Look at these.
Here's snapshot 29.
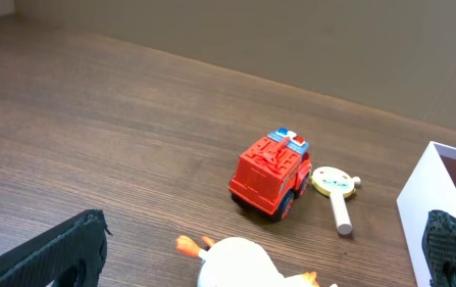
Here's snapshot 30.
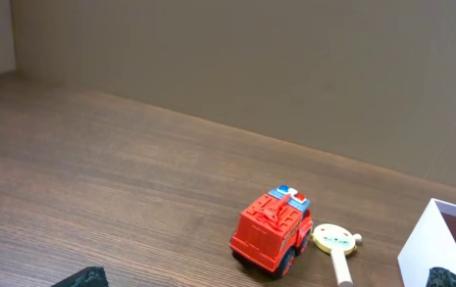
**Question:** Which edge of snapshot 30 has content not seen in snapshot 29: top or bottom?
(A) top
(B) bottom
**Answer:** (A)

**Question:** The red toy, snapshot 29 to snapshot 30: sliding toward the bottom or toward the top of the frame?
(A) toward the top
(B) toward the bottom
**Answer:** (B)

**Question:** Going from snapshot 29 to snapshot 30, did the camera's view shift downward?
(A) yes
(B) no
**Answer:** (B)

